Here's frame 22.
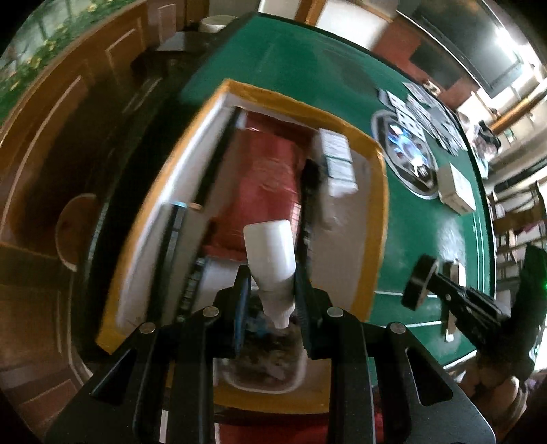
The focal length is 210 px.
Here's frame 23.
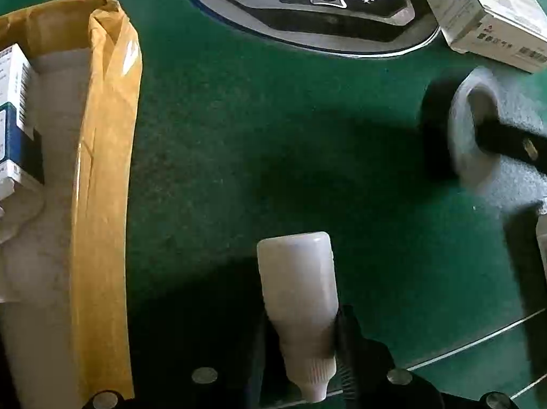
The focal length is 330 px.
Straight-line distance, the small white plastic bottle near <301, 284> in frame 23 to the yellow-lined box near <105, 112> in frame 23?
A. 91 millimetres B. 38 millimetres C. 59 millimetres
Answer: A
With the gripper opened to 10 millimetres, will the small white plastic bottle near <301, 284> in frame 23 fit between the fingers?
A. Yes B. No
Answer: B
